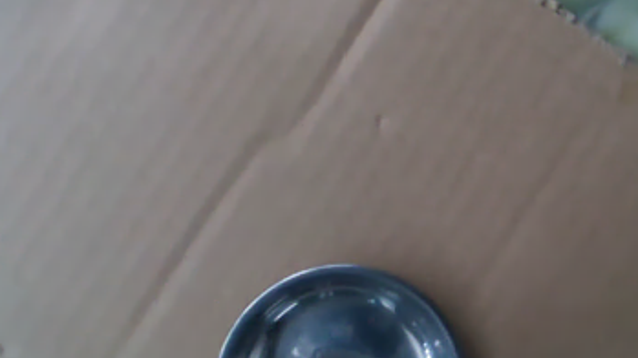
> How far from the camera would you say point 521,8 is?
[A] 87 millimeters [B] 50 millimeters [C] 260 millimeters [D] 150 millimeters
[C]
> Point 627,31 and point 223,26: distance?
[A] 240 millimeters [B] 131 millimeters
[B]
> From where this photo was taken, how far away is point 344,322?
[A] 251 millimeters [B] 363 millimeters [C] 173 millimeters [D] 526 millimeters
[A]
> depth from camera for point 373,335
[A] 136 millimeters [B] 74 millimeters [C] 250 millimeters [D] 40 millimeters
[C]
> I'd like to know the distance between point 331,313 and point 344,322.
5 millimeters
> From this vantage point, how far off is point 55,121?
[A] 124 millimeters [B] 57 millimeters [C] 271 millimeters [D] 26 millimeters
[C]
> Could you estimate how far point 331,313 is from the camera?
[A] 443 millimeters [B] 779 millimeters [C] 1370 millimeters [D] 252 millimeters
[D]
